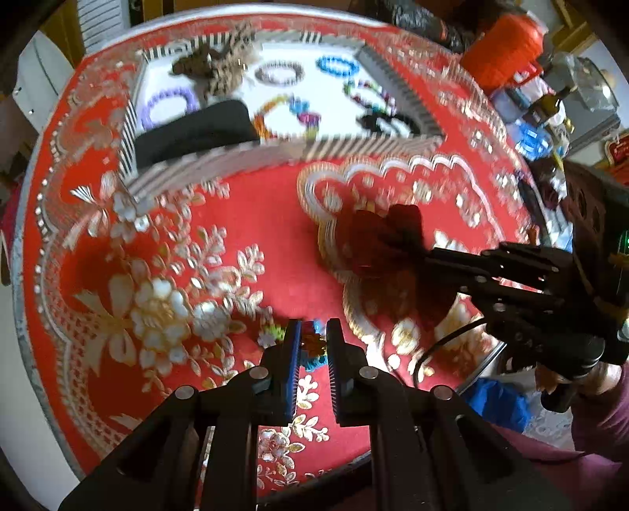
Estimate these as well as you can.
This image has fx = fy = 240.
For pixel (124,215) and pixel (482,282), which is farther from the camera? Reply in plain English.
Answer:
Pixel (124,215) is the more distant one.
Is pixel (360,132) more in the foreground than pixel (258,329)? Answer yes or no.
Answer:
No
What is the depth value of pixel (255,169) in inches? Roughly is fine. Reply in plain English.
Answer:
8 inches, roughly.
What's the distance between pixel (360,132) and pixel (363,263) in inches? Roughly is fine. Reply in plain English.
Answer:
Looks like 6 inches.
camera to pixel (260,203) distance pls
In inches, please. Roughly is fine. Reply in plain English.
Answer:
It's about 7 inches away.
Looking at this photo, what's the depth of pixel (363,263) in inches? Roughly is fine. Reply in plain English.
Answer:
Somewhere near 7 inches.
